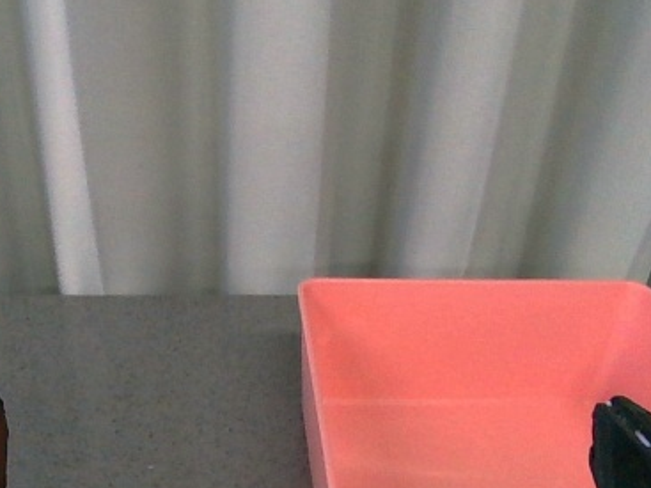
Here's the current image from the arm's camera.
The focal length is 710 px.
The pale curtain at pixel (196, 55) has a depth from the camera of 0.591 metres.
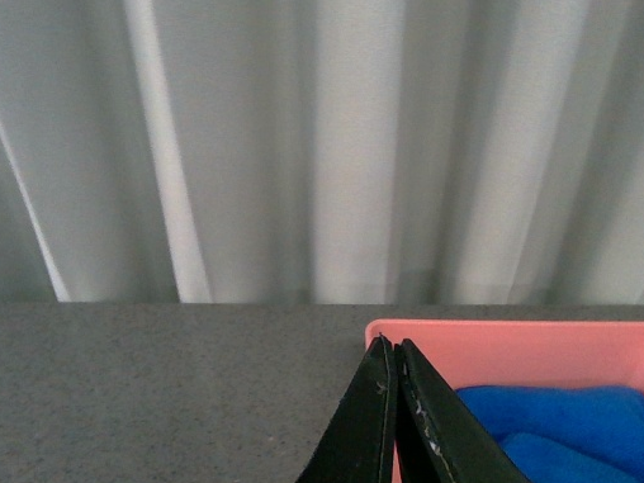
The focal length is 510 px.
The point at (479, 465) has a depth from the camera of 0.066 metres.
